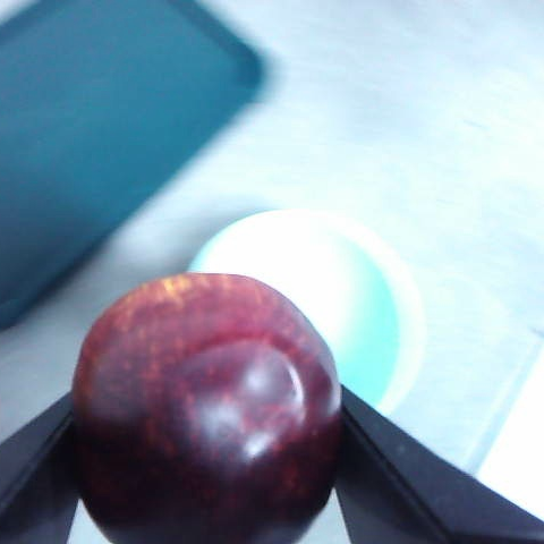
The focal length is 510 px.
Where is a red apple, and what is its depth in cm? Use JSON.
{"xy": [206, 396], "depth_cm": 8.1}
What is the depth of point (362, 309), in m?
0.331
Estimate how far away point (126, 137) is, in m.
0.338
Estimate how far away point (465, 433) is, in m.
0.318
